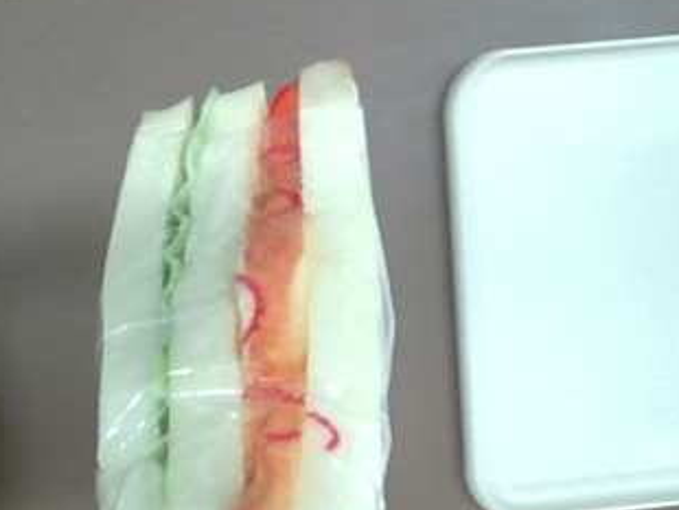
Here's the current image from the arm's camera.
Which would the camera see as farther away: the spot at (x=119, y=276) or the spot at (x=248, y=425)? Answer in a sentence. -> For the spot at (x=119, y=276) versus the spot at (x=248, y=425), the deeper object is the spot at (x=119, y=276).
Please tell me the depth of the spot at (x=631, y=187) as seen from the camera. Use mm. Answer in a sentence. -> From the viewpoint of this photo, the spot at (x=631, y=187) is 474 mm away.
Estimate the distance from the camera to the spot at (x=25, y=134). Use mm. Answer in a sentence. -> The photo places the spot at (x=25, y=134) at a depth of 451 mm.
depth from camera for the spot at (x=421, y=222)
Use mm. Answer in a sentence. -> From the lens, the spot at (x=421, y=222) is about 471 mm away.
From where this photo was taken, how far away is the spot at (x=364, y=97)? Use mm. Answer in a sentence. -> The range from the camera to the spot at (x=364, y=97) is 460 mm.
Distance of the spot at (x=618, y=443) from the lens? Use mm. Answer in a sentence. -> The spot at (x=618, y=443) has a depth from the camera of 495 mm.
